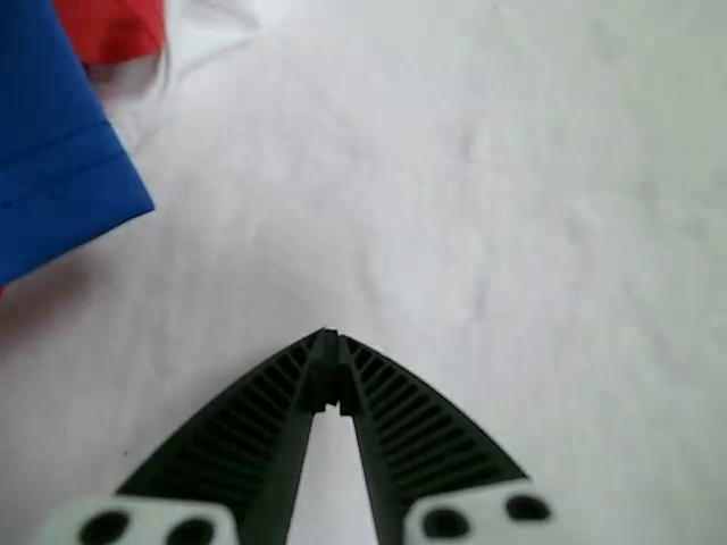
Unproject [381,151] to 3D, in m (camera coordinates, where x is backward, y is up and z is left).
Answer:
(-0.141, 0.033, -0.005)

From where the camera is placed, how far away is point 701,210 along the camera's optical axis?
13.8 cm

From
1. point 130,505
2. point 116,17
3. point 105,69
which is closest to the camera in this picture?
point 130,505

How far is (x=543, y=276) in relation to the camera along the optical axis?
139 millimetres

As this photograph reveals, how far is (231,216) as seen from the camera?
142mm

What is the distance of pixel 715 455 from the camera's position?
136mm

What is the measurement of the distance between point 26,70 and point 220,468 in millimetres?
76

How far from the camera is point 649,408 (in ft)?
0.449

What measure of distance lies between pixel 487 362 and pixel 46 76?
117mm

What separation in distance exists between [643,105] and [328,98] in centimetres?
8.5

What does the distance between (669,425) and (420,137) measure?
0.333 ft

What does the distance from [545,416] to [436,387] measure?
0.030 meters

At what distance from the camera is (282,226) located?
0.463 feet

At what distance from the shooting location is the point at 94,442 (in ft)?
0.463

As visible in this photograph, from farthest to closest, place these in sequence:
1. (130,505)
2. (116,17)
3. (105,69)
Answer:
(105,69), (116,17), (130,505)

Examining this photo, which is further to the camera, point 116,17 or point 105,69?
point 105,69

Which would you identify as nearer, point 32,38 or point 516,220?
point 32,38

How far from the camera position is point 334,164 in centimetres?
14.1

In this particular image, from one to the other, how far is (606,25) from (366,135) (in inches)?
2.81

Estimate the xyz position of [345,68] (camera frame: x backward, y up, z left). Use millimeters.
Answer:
(-141, 56, 5)

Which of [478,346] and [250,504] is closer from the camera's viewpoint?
[250,504]

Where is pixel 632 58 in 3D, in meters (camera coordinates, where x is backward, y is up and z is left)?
(-0.139, 0.058, -0.073)

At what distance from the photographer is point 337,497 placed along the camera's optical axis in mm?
139
